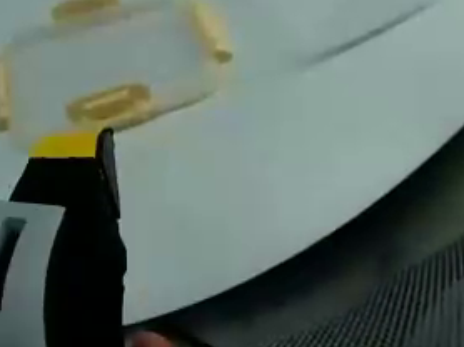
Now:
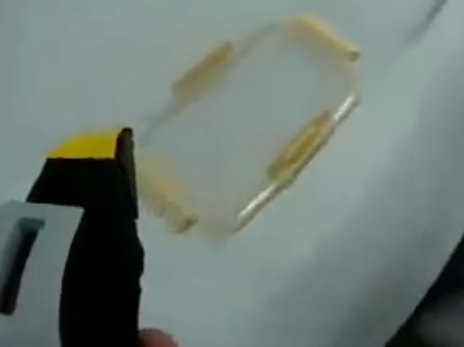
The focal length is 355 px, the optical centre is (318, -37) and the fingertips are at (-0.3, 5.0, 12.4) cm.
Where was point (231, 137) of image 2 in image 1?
[72, 75]
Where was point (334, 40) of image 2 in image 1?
[209, 34]
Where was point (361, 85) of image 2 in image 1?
[217, 86]
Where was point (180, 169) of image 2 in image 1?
[21, 81]
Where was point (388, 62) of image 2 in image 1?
[262, 75]
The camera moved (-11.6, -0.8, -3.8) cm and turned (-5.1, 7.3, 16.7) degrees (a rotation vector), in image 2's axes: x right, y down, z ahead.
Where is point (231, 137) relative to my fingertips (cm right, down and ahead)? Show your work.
In image 1: (72, 75)
Lens distortion: too large to triangulate
Depth by eye: about 23.7 cm
Right of the camera: about -6.5 cm
Down from the camera: about 13.0 cm
Offset = (right, down, depth) - fingertips = (-6.5, 13.0, 23.7) - (-0.3, 5.0, 12.4) = (-6.2, 8.0, 11.3) cm
Would the fingertips close on that exact spot? no
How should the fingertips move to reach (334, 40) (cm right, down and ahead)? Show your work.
In image 1: (209, 34)
Lens distortion: small
Without the rotation = (209, 34) rotated by (5.1, -7.3, -16.7) degrees = (182, 40)
Disparity in x = 182 - 334 = -152 px
Pixels from centre = 182 - 318 = -136 px
Depth = (focal length * move right - pixels from centre * move ahead) / disparity = (355 * (-11.6) - (-136) * (-3.8)) / (-152) = (-4118 - 516.8) / (-152) = -4634.8 / (-152) = 30.5 cm
Right of the camera = (x - centre x) * depth / focal length = (334 - 318) * 30.5 / 355 = 1.4 cm
Down from the camera = (y - centre y) * depth / focal length = (40 - (-37)) * 30.5 / 355 = 6.6 cm
Offset = (right, down, depth) - fingertips = (1.4, 6.6, 30.5) - (-0.3, 5.0, 12.4) = (1.7, 1.6, 18.1) cm
Would the fingertips close on that exact spot? no
